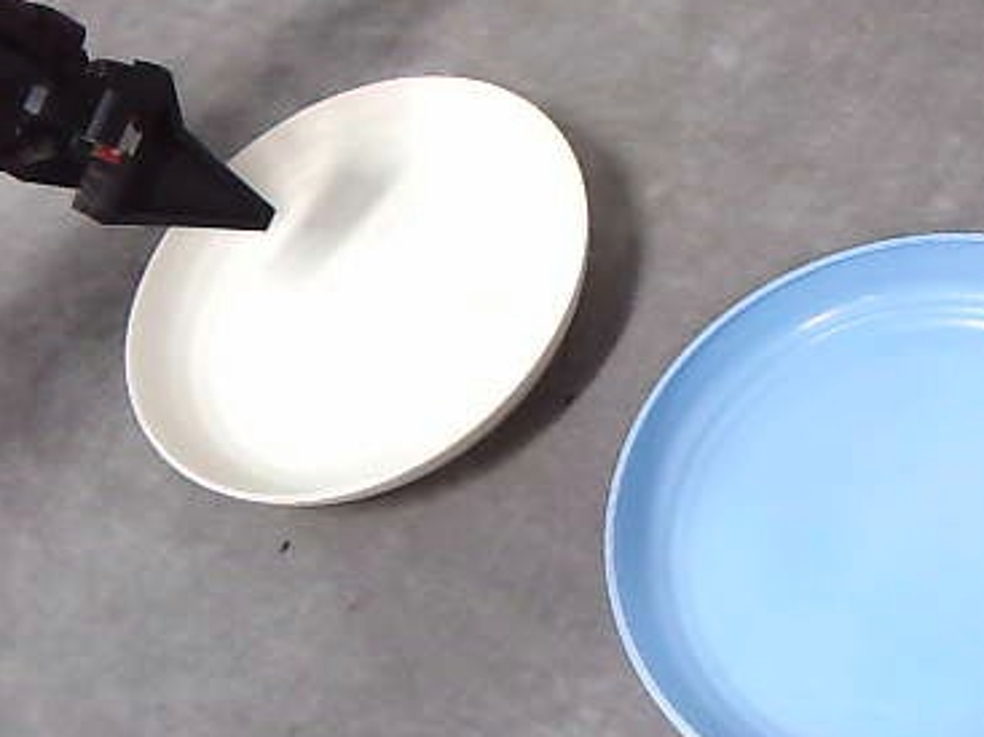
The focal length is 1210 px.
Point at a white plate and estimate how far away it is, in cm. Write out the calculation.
Position in the image: (325, 355)
Edges: (184, 472), (542, 114)
Apparent size = √((542 - 184)² + (472 - 114)²) = 506 px
Physical size ≈ 19.6 cm
Depth = focal length · physical size / apparent size = 1210 · 19.6 / 506 = 46.9 cm
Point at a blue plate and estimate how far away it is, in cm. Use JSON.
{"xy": [945, 507], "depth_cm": 38.6}
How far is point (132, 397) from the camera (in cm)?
47.2
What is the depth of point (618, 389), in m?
0.45
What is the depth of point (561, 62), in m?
0.53
